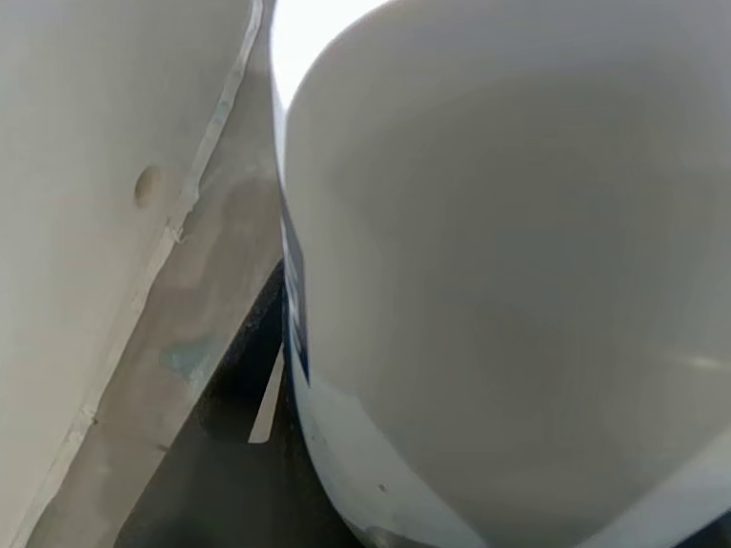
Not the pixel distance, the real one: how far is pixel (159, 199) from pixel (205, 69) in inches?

Roughly 2.4 inches.

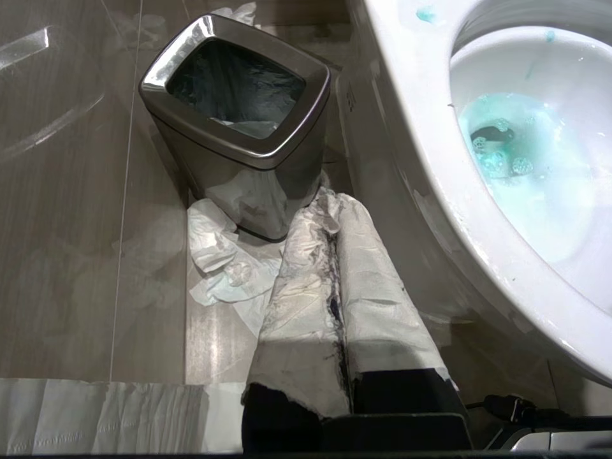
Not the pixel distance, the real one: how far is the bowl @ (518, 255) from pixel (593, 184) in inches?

Roughly 11.2 inches.

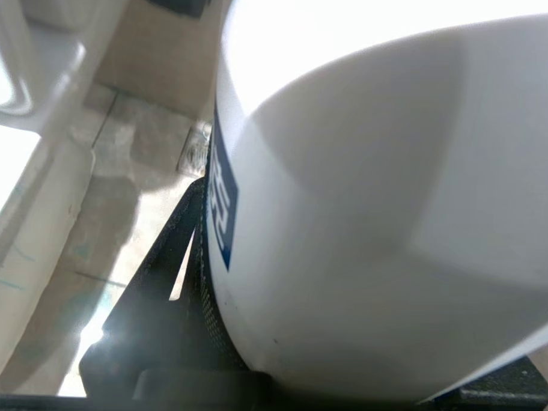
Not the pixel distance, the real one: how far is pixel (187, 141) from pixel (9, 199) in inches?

Roughly 21.2 inches.

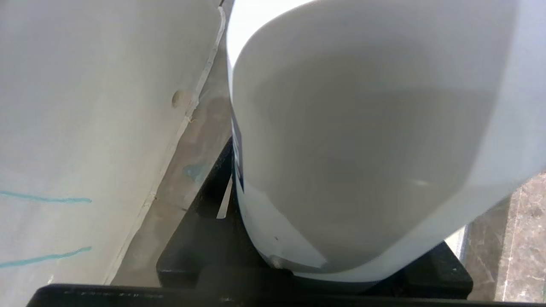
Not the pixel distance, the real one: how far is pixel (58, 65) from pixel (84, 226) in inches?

Roughly 4.8 inches.

